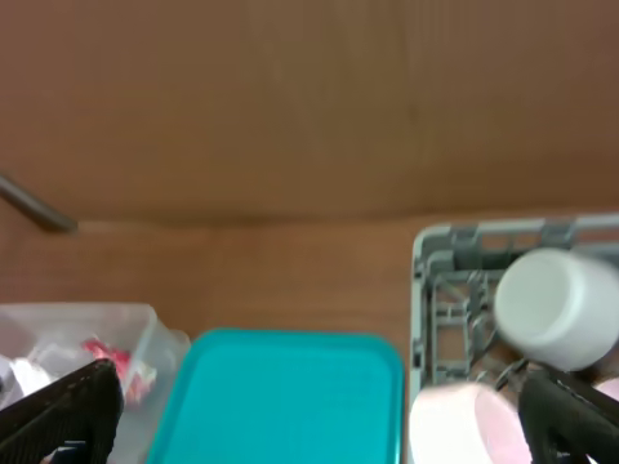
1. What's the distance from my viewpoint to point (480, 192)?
570 mm
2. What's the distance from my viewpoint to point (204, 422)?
532 mm
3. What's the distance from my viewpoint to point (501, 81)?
434 mm
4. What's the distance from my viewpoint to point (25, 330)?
678 mm
